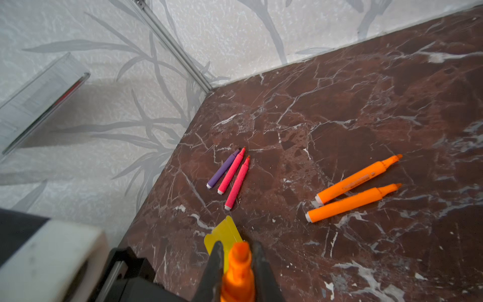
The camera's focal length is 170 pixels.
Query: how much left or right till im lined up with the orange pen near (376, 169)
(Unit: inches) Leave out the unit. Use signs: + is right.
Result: +7.8
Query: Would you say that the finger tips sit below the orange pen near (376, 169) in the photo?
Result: yes
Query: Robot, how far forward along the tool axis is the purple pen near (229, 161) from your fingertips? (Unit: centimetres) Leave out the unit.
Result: 30.7
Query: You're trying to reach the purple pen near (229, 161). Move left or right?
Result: left
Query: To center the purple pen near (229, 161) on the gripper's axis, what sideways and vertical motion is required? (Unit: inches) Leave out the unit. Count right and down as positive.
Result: [-0.4, +4.9]
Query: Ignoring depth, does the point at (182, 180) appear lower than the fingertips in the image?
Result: no
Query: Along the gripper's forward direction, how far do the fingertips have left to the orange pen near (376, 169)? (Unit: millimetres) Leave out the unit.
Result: 137
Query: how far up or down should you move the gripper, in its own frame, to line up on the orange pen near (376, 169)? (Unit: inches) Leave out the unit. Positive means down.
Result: +1.5
